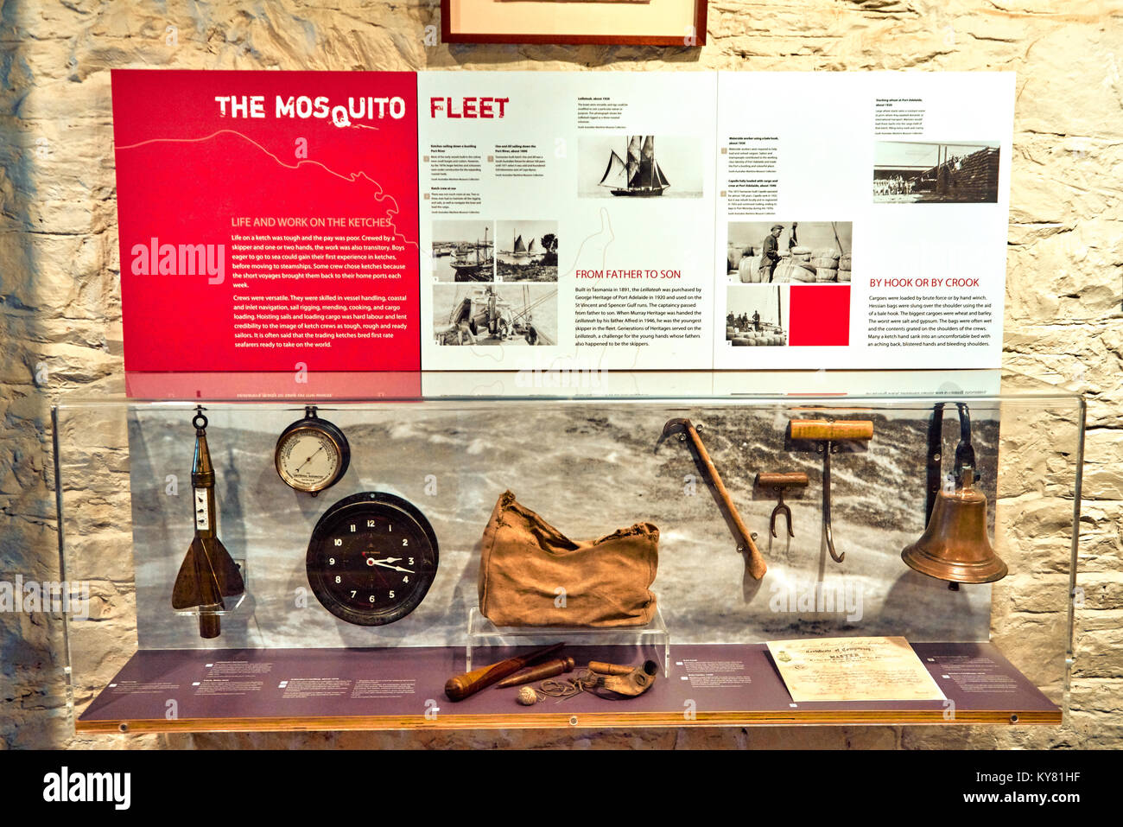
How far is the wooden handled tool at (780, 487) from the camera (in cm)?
229.1
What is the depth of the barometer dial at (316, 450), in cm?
220.9
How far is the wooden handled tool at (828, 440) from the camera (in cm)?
221.1
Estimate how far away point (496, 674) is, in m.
2.168
